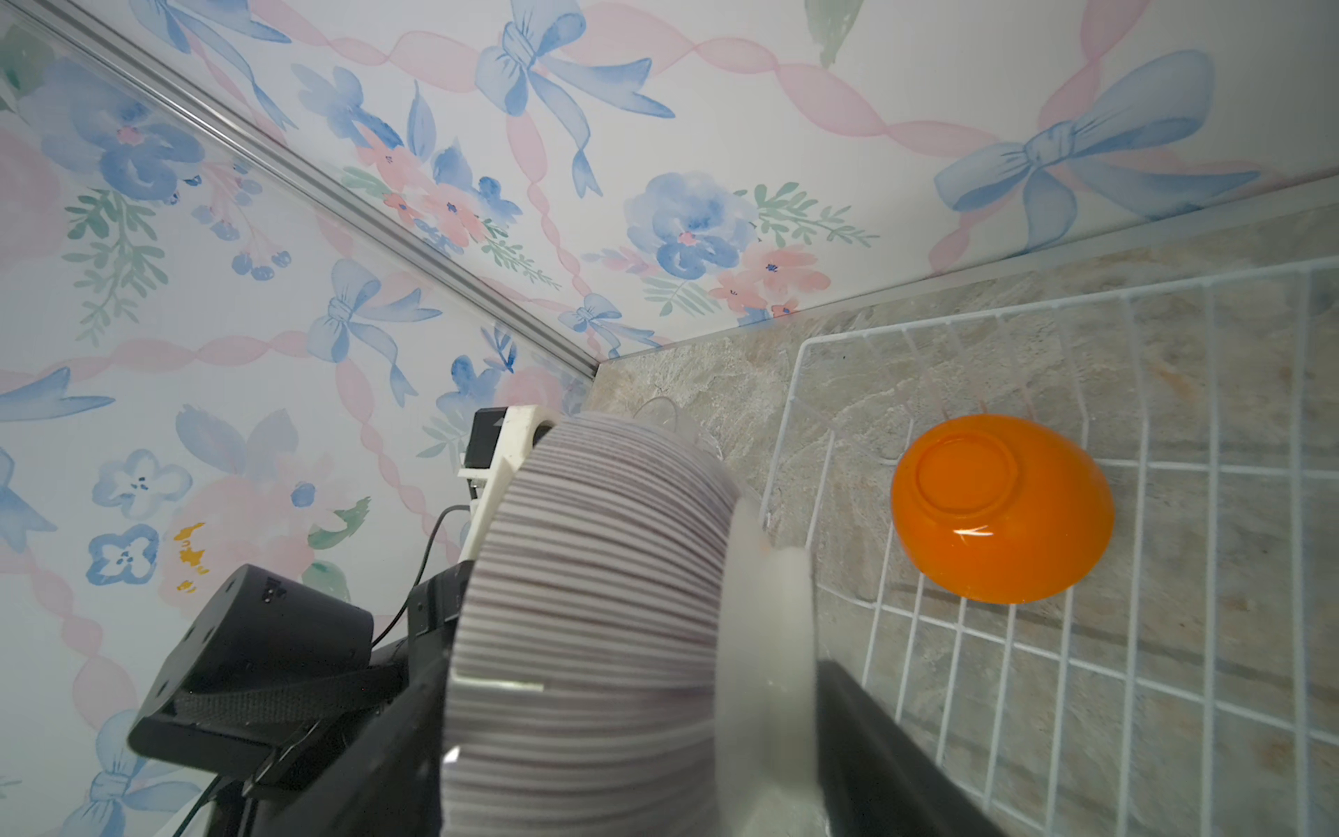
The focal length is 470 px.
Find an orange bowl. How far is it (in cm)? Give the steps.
Pixel: (1000, 509)
Edges: (971, 600), (1031, 422)
Size in pixels = √((1031 − 971)² + (600 − 422)²) = 188 px
True size ≈ 10.7 cm
Depth = focal length × true size / size in pixels = 470 × 10.7 / 188 = 26.8 cm
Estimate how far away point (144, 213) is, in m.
0.55
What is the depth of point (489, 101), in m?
0.46
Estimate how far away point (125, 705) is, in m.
0.51
